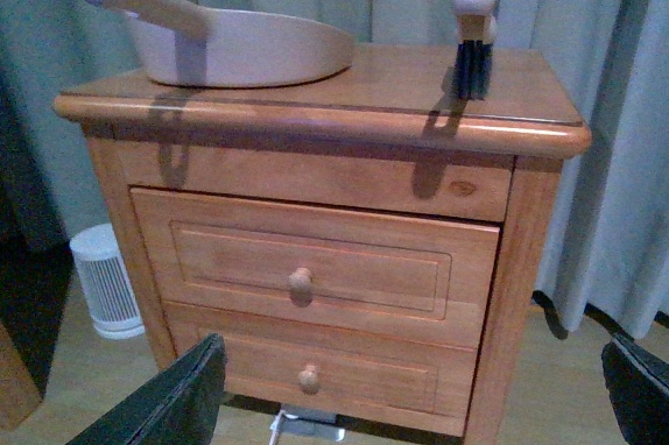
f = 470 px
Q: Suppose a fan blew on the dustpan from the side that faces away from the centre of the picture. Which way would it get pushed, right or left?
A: right
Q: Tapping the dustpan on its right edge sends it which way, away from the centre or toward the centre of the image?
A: away from the centre
